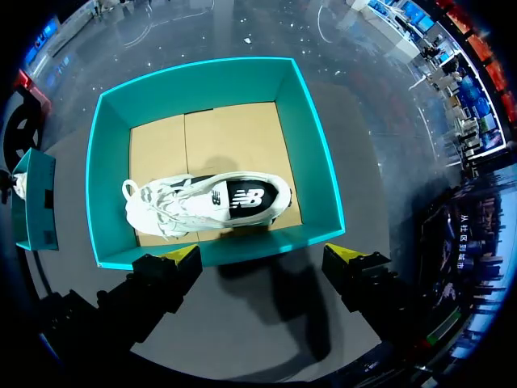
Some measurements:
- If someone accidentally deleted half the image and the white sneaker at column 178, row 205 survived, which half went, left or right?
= right
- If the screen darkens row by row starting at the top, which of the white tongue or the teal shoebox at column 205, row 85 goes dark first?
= the teal shoebox
